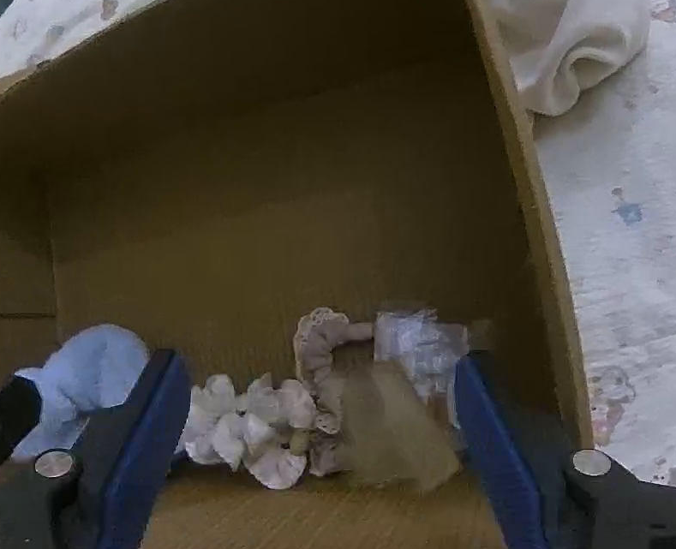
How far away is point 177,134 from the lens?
0.850ft

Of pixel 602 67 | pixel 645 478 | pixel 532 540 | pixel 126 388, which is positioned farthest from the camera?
pixel 126 388

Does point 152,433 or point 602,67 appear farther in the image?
point 602,67

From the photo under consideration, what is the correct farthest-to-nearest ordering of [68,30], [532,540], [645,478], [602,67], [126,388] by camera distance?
[68,30] → [126,388] → [602,67] → [645,478] → [532,540]

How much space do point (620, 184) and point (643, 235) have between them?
1.06 inches

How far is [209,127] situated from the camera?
0.850ft

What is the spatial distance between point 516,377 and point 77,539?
17.4 cm

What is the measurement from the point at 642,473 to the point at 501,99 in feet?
0.494

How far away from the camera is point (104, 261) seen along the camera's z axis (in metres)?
0.285

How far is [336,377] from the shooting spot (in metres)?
0.220

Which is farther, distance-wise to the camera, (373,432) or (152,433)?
(373,432)

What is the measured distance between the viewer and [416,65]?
0.224m

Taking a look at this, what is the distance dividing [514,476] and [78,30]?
1.844 feet

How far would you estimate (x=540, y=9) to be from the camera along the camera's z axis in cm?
20.8

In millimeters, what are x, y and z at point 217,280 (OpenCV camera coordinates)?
(-60, 3, 257)

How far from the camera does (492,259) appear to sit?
0.692 ft

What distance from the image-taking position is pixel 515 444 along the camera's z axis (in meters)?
0.085

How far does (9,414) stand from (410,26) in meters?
0.200

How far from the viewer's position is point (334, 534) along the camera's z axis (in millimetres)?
158

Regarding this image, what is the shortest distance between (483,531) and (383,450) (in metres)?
0.068

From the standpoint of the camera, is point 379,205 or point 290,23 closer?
point 290,23

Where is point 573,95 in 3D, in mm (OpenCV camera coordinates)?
(114, -84, 225)

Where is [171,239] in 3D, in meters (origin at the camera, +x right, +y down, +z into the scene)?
(-0.087, -0.018, 0.268)
